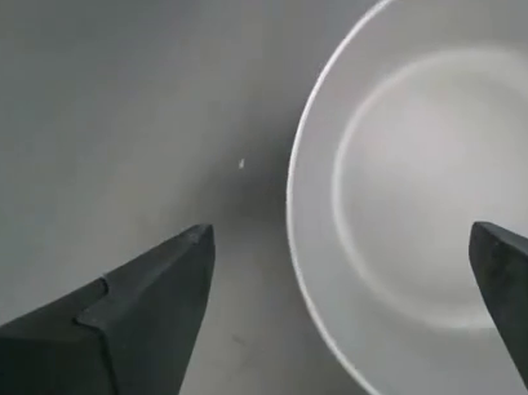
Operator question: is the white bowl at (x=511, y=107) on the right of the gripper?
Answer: yes
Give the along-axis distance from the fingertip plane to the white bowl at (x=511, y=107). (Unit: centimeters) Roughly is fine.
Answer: 10cm
